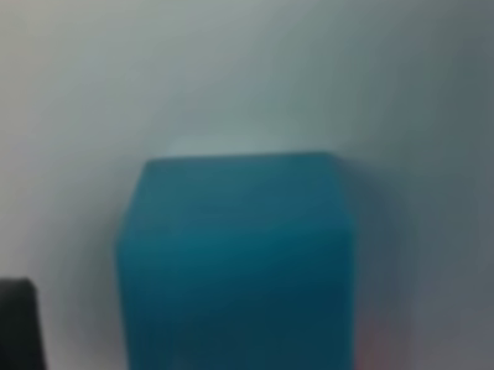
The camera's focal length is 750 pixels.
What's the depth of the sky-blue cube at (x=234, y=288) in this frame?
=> Around 119 mm.
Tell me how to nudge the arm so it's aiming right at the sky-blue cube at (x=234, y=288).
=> Move 8 mm left and 3 mm up to align with the sky-blue cube at (x=234, y=288).
